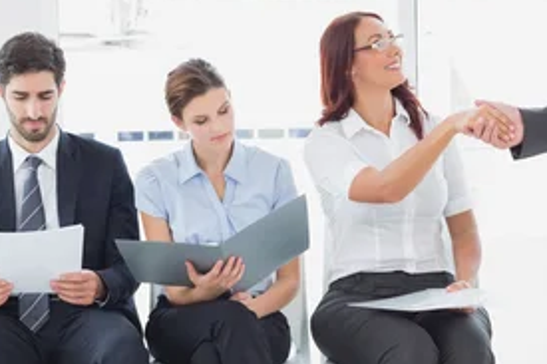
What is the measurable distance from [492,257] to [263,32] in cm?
100

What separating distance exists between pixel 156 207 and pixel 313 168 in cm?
40

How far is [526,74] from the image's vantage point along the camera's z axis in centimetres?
457

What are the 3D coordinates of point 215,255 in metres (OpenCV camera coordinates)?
(-0.13, 0.17, 3.38)

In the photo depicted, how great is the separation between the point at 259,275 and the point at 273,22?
4.47 feet

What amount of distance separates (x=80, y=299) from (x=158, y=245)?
0.32 m

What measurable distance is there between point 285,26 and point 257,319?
53.3 inches

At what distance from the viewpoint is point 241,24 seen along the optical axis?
4.63 metres

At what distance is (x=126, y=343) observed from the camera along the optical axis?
346 centimetres

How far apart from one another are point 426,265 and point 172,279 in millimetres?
652

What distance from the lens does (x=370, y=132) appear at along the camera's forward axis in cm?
368

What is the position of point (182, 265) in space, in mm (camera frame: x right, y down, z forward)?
(-207, 190, 3401)

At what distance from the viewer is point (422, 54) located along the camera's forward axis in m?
4.56

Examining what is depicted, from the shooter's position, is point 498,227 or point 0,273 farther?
point 498,227

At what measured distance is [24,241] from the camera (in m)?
3.45

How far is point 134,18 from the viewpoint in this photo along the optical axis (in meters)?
4.66

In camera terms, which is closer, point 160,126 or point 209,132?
point 209,132

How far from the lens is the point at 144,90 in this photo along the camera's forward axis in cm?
466

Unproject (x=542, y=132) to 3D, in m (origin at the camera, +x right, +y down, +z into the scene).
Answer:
(0.63, -0.12, 3.45)

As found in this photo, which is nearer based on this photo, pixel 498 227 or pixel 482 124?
pixel 482 124

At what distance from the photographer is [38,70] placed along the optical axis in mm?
3622
